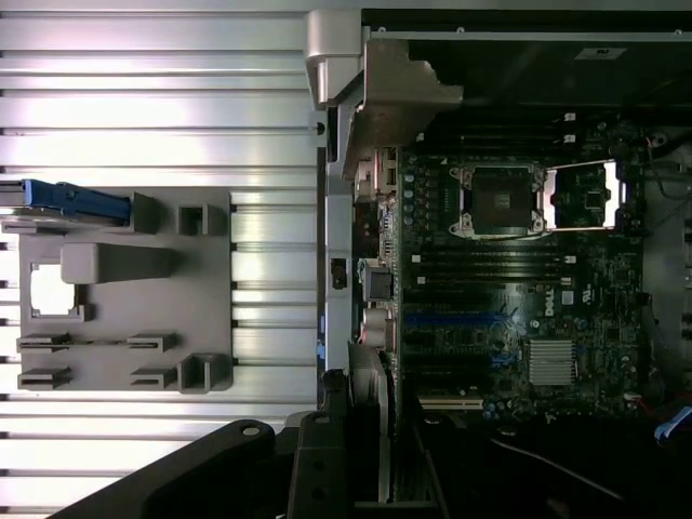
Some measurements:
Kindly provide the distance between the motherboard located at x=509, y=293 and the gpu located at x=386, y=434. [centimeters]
33.1

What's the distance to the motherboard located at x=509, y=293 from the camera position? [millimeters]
417

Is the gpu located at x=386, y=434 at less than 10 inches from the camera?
yes

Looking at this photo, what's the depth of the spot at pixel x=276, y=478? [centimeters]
9.8

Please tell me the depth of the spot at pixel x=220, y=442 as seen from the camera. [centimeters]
9.5

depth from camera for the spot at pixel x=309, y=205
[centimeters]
43.5

